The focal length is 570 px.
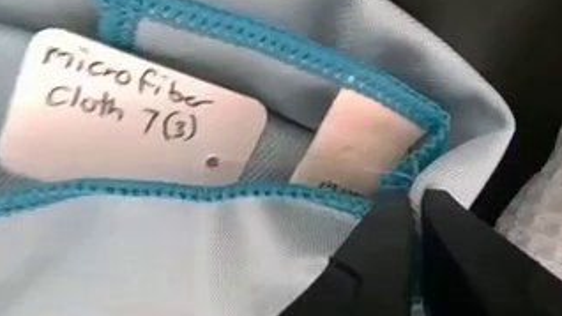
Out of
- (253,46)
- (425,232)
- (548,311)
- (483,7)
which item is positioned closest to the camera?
(548,311)

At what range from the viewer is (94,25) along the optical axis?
0.411ft

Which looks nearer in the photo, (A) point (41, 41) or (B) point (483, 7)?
(A) point (41, 41)

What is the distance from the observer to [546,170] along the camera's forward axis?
0.14m

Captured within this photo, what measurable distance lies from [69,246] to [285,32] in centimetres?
7.2

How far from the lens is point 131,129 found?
0.13 m

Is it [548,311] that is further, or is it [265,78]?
[265,78]

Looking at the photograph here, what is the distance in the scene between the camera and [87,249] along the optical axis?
0.14 m

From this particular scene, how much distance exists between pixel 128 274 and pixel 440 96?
0.276 ft

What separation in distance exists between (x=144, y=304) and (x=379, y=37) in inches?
3.33

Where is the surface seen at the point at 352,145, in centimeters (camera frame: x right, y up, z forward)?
(1.6, 0.3, 12.3)

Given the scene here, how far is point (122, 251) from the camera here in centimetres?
14.1

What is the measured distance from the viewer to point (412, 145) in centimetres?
12.2

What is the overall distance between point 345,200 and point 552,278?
6.4 cm

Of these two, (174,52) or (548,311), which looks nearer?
(548,311)

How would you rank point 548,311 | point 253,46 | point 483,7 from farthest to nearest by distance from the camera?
point 483,7
point 253,46
point 548,311

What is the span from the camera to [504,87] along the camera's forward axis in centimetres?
14.9

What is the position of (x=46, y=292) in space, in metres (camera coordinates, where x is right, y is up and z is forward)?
(-0.054, -0.031, 0.146)

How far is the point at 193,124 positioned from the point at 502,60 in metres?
0.08

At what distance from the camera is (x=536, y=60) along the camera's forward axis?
14.5 cm

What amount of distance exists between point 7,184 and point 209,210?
1.70 inches

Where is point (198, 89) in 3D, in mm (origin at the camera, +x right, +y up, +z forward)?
(-17, 15, 122)

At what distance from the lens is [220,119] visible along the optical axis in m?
0.13
